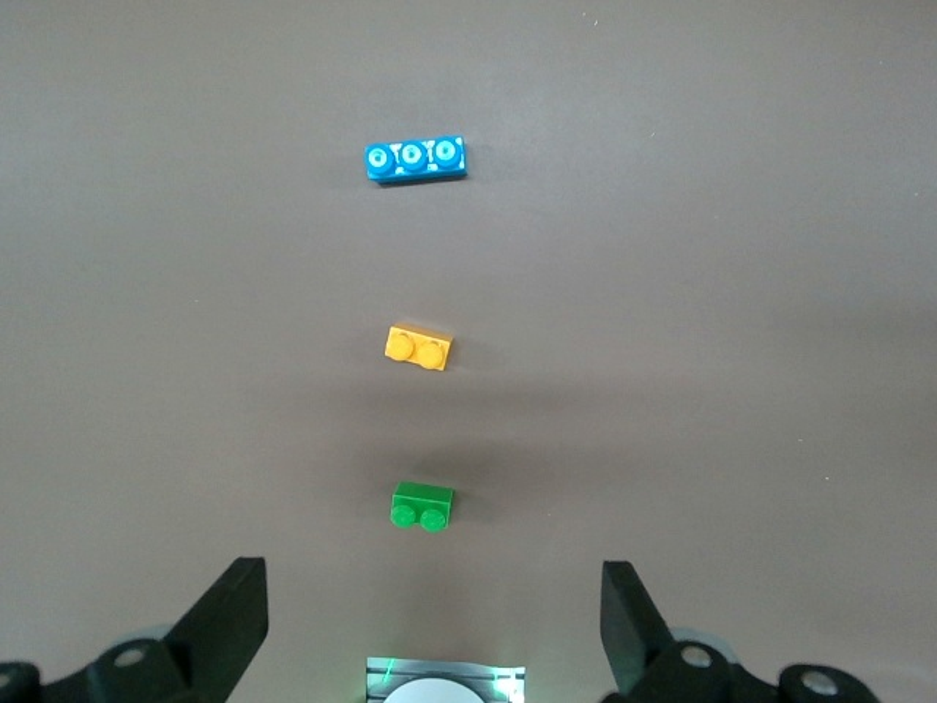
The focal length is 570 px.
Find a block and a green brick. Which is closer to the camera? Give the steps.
Block: pixel (417, 160), depth ≈ 53.6 cm
Green brick: pixel (420, 504), depth ≈ 60.7 cm
Depths: 53.6 < 60.7
Closer to the camera: block
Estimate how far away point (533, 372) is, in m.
0.61
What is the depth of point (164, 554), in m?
0.68
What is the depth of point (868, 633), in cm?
65.7
